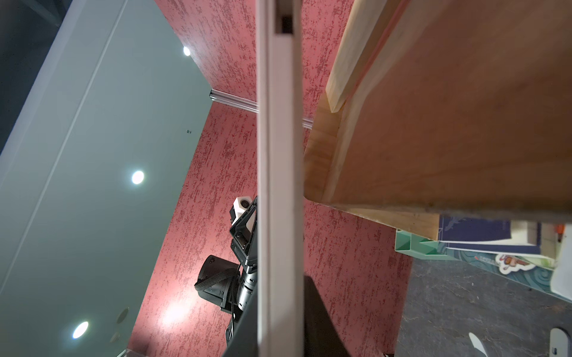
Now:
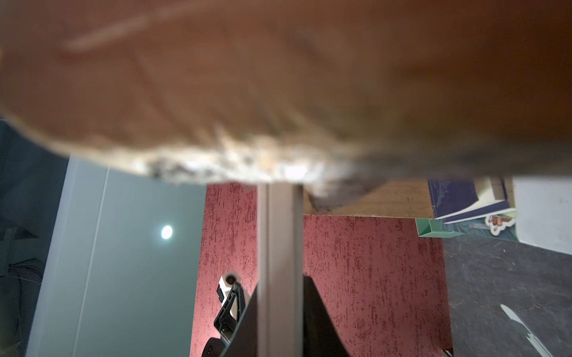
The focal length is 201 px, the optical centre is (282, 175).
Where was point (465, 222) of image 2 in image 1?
[470, 252]
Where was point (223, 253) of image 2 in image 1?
[199, 215]
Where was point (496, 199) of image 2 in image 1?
[528, 242]
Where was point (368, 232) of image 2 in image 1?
[348, 234]
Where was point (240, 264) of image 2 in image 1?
[215, 231]
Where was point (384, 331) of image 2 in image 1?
[337, 326]
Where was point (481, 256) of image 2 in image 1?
[448, 283]
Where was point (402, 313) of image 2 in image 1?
[358, 314]
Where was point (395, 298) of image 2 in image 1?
[355, 300]
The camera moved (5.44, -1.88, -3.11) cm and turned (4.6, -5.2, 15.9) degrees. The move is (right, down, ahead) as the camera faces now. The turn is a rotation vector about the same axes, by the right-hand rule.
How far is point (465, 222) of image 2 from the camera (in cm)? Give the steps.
Match in image 1: (470, 252)
Lens distortion: small
With the camera's turn undone = (470, 252) rotated by (-4.6, 5.2, -15.9) degrees = (532, 215)
Shift in x = 532 - 465 = 67 px
Pixels from centre = 532 - 282 = 250 px
Depth = (focal length * move right - pixels from centre * move ahead) / shift = (201 * 5.44 - 250 * (-3.11)) / 67 = (1093.44 - (-777.5)) / 67 = 1870.94 / 67 = 27.9 cm
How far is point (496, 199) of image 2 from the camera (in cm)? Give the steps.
Match in image 1: (528, 242)
Lens distortion: small
With the camera's turn undone = (528, 242) rotated by (-4.6, 5.2, -15.9) degrees = (598, 186)
Shift in x = 598 - 496 = 102 px
Pixels from centre = 598 - 282 = 316 px
Depth = (focal length * move right - pixels from centre * move ahead) / shift = (201 * 5.44 - 316 * (-3.11)) / 102 = (1093.44 - (-982.76)) / 102 = 2076.2 / 102 = 20.4 cm
